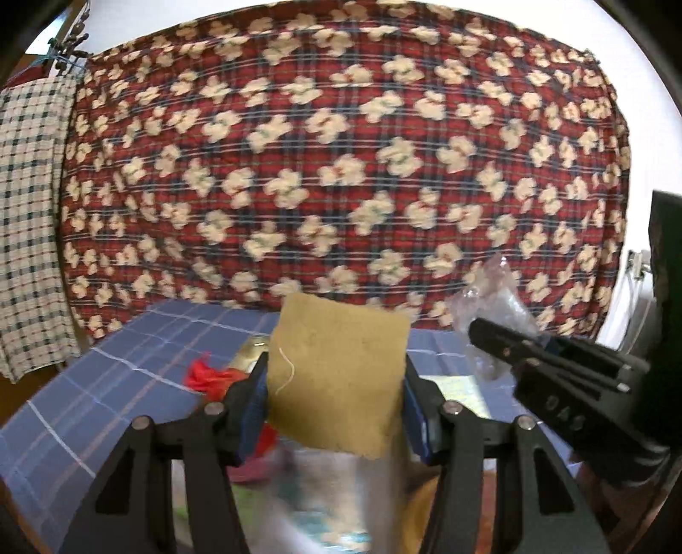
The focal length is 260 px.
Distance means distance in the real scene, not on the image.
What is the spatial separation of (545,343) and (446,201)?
0.381 meters

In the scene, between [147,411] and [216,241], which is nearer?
[147,411]

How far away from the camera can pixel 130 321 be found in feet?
1.402

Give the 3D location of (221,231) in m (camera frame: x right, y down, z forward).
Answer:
(-0.222, -0.119, 0.472)

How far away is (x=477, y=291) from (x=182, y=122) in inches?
23.43

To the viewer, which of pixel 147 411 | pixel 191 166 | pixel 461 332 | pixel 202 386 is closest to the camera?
pixel 461 332

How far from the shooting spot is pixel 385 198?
0.432m

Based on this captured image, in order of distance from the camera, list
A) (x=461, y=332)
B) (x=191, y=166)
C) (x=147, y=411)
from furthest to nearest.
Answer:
1. (x=191, y=166)
2. (x=147, y=411)
3. (x=461, y=332)

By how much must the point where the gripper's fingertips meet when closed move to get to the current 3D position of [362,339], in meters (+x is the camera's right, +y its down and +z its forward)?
(0.012, -0.016, -0.027)

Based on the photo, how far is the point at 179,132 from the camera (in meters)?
0.399

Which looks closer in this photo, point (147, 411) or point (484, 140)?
point (147, 411)

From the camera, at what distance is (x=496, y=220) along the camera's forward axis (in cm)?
43.8

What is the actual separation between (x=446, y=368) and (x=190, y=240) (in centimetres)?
55.4

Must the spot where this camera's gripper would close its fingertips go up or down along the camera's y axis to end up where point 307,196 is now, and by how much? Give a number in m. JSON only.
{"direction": "up", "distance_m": 0.203}

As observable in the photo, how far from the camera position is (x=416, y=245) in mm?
467

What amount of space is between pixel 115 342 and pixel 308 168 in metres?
0.479

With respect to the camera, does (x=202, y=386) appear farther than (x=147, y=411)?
No

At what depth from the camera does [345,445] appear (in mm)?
84

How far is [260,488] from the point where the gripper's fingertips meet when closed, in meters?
0.152

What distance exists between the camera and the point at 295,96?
0.389 m

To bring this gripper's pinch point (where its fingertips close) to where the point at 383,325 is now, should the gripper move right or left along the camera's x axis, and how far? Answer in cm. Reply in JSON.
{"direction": "right", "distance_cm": 2.1}

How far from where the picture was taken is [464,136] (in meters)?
0.374

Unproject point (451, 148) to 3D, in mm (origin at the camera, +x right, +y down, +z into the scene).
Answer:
(214, -261, 386)

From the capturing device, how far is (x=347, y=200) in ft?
1.433

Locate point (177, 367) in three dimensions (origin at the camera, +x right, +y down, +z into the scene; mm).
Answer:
(-238, 115, 336)

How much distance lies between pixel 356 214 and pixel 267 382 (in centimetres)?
39.7

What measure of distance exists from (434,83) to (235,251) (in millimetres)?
530
